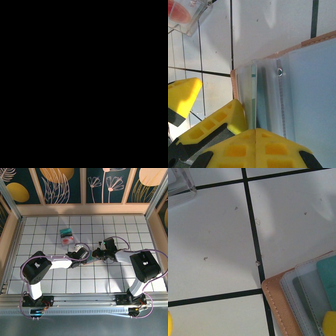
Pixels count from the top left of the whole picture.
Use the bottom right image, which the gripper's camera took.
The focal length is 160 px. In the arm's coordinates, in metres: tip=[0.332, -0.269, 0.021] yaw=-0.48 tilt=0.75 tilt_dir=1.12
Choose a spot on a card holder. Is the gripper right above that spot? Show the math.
Card holder: pixel (277, 304)
Where the gripper would land: (248, 317)
Error right in the picture ~ 0.020 m
Error up in the picture ~ 0.008 m
Picture right, in the arm's axes = (cos(yaw), sin(yaw)) = (cos(-0.48), sin(-0.48)) = (0.887, -0.462)
Picture up, in the arm's axes = (-sin(yaw), cos(yaw)) = (0.462, 0.887)
Move = error right * picture right + error up * picture up = 0.020 * (0.887, -0.462) + 0.008 * (0.462, 0.887) = (0.021, -0.002) m
Goal = tip + move = (0.332, -0.269) + (0.021, -0.002) = (0.353, -0.271) m
Length of the move = sqrt(0.021**2 + (-0.002)**2) = 0.021 m
Lined up (within 0.02 m)? 0.021 >= 0.02, so no
